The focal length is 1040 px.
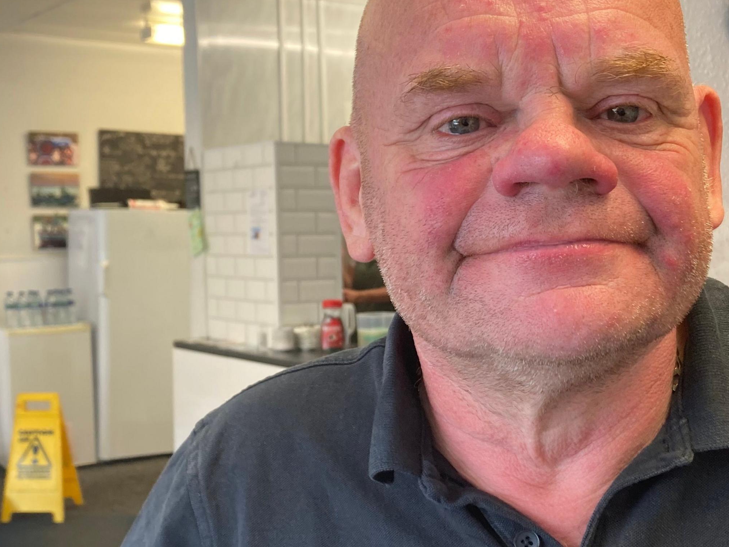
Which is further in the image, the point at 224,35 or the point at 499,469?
the point at 224,35

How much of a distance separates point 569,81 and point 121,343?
21.7 ft

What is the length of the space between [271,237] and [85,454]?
10.6 feet

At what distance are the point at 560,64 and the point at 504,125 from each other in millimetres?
68

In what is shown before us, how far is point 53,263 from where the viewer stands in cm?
807

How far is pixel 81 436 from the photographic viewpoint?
7.22 meters

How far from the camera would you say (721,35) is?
2.37 m

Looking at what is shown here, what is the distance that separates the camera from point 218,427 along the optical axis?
3.47ft

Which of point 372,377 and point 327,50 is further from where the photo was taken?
point 327,50

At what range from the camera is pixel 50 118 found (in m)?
8.03

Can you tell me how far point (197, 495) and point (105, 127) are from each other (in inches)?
297

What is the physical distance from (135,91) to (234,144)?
329 centimetres

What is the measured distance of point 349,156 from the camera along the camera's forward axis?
1064 mm

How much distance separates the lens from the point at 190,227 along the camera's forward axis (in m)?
5.42

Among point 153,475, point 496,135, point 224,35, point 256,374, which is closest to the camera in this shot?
point 496,135

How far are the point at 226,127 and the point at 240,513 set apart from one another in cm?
467

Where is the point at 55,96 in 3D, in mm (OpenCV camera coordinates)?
(-2290, -1314, 8041)

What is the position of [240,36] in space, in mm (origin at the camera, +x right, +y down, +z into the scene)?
(-637, -1234, 5556)

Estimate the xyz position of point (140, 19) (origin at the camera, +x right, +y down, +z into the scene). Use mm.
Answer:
(-1499, -1713, 7258)

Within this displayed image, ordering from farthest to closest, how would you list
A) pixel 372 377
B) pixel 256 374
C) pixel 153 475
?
pixel 153 475
pixel 256 374
pixel 372 377

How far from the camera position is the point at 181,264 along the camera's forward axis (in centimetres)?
740

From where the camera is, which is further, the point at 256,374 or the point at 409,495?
the point at 256,374

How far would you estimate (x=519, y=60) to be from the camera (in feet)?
2.84
